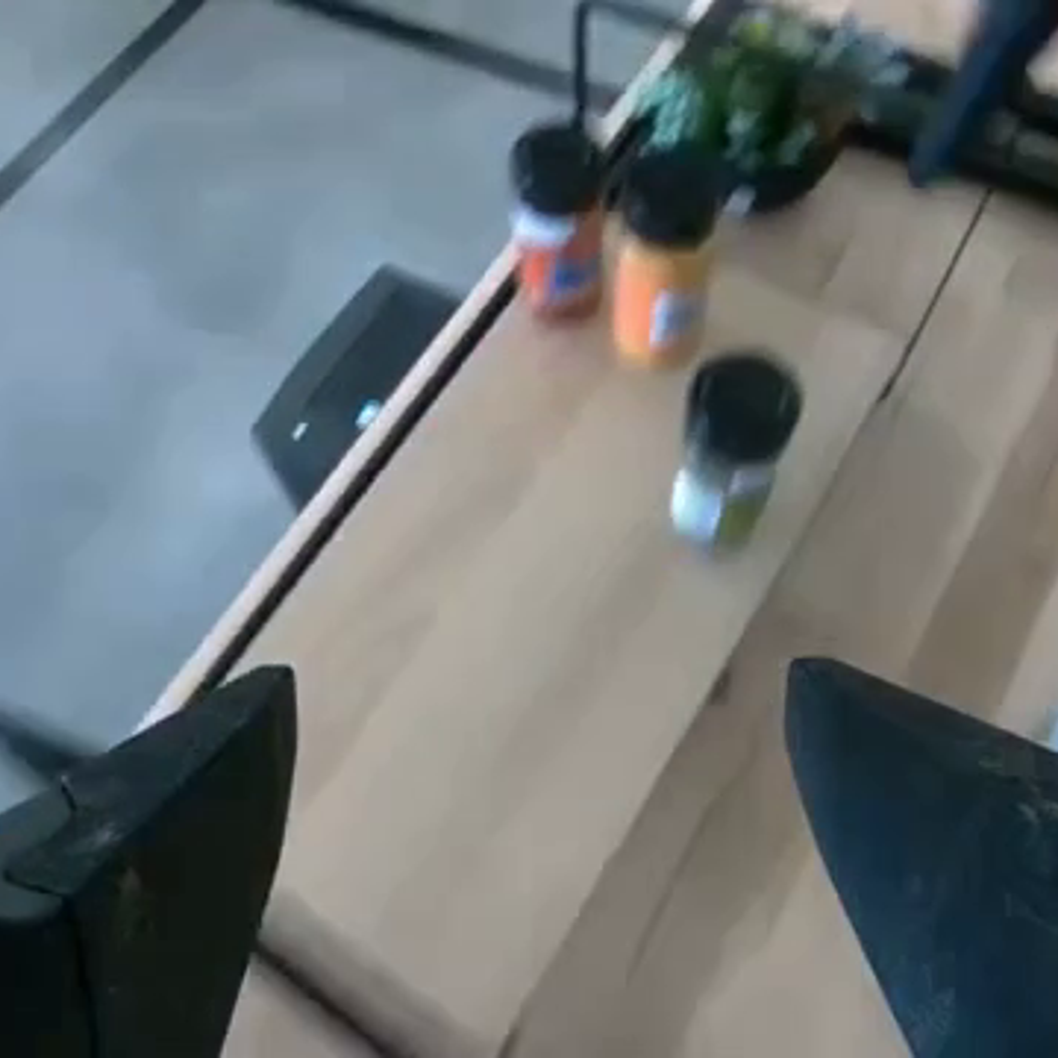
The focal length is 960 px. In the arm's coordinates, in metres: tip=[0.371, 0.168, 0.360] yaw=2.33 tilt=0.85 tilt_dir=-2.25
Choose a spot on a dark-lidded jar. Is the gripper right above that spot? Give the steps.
Dark-lidded jar: pixel (742, 395)
Where the gripper would land: (590, 956)
Offset right in the picture: about 0.075 m
Offset up in the picture: about 0.189 m
Picture right, in the arm's axes = (cos(yaw), sin(yaw)) = (cos(2.33), sin(2.33)) = (-0.688, 0.725)
Picture up, in the arm's axes = (-sin(yaw), cos(yaw)) = (-0.725, -0.688)
Move = offset right * picture right + offset up * picture up = 0.075 * (-0.688, 0.725) + 0.189 * (-0.725, -0.688) = (-0.189, -0.076) m
New position = tip + move = (0.371, 0.168) + (-0.189, -0.076) = (0.182, 0.092) m
Distance to move = sqrt((-0.189)^2 + (-0.076)^2) = 0.204 m
Lined up (within 0.02 m)? 0.204 >= 0.02, so no
